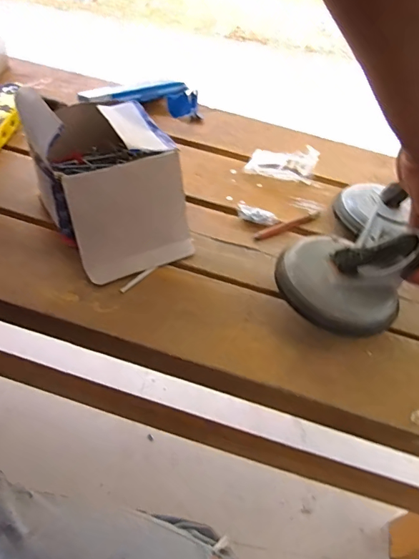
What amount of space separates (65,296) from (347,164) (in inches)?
16.31

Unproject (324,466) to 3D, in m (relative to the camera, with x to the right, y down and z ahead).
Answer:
(0.140, 0.228, 0.533)

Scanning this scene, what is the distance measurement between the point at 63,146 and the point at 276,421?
58.0 cm

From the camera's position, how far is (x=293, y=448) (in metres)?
0.530

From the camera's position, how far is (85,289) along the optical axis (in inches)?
16.08

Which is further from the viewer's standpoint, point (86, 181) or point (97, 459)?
point (97, 459)

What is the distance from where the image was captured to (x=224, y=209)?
19.98 inches

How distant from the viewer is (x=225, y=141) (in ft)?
1.953

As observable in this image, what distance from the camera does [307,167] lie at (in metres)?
0.534

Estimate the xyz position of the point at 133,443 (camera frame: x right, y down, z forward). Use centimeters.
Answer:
(-12.8, 27.5, 73.3)

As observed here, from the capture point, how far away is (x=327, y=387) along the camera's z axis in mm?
376

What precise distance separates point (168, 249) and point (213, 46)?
208.2cm

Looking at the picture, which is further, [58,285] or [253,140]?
[253,140]

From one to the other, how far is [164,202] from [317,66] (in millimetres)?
1987

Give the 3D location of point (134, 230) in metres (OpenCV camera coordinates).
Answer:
(-0.073, -0.048, 0.429)

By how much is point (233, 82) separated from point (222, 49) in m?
0.162

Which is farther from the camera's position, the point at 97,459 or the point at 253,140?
the point at 97,459

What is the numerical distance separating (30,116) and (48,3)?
2.196 meters

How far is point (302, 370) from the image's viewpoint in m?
0.384

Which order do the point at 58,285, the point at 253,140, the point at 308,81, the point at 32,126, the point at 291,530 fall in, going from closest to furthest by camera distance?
1. the point at 32,126
2. the point at 58,285
3. the point at 253,140
4. the point at 291,530
5. the point at 308,81

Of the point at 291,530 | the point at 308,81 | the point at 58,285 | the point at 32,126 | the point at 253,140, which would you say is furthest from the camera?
the point at 308,81

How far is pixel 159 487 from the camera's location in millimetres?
713

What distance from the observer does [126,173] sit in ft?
1.335
